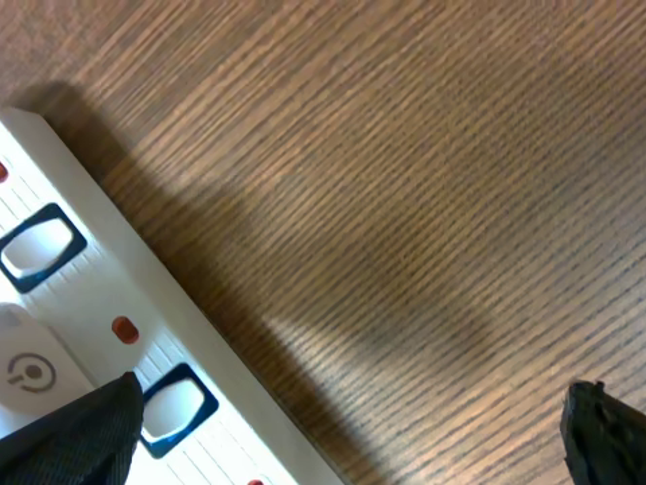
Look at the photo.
Query: From where this photo was taken, how far away is the switch at (176, 403)? Tell me briefly.
Result: Depth: 4.5 inches.
Query: What's the distance to the spot at pixel (404, 124) from the camera position? Tell me briefly.
Result: About 4.5 inches.
Query: Depth reading at the spot at pixel (246, 94)? Tell me briefly.
Result: 4.9 inches, roughly.
Query: Can you tell how far the spot at pixel (578, 266) is from the camera? Tell me briefly.
Result: The depth is 4.3 inches.
Query: what is distance of the spot at pixel (292, 177) to the camera
Tell me briefly.
Result: Looks like 4.9 inches.
Query: How far off is the spot at pixel (190, 418) from whoever took this picture? Tell me briefly.
Result: Maybe 4.5 inches.
